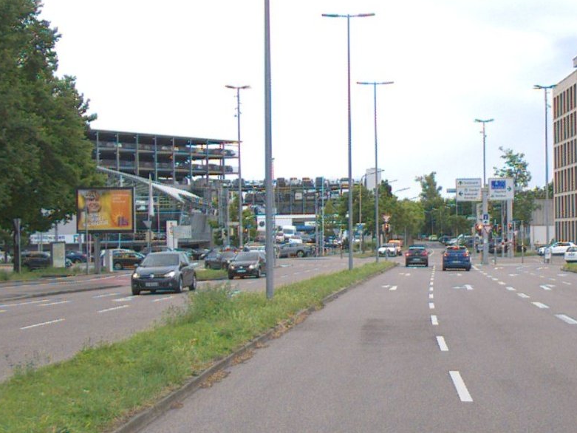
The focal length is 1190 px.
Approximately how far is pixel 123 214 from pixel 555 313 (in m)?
54.5

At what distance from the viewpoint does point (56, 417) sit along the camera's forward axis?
8414 millimetres

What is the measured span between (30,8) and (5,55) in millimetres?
6029

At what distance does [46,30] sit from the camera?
7932 cm

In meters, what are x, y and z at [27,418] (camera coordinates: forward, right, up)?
(8.37, -1.78, -1.32)

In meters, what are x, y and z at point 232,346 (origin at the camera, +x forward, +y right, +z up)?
(16.42, -0.75, -1.70)

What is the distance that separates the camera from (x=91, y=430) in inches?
342

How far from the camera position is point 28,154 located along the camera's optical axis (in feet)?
225

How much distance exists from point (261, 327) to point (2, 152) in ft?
153

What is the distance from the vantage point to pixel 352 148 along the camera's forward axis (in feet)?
192

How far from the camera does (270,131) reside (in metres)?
28.9

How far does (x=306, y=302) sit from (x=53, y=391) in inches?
691

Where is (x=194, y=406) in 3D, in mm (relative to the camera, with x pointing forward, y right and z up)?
(11464, -886, -1719)

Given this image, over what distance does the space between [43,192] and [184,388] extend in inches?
2639

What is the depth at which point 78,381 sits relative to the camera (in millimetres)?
11538

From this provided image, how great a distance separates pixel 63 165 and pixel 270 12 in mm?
50705

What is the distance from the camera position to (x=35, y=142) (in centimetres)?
6957

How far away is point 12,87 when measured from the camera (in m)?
66.5

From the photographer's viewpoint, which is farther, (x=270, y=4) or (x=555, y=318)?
(x=270, y=4)
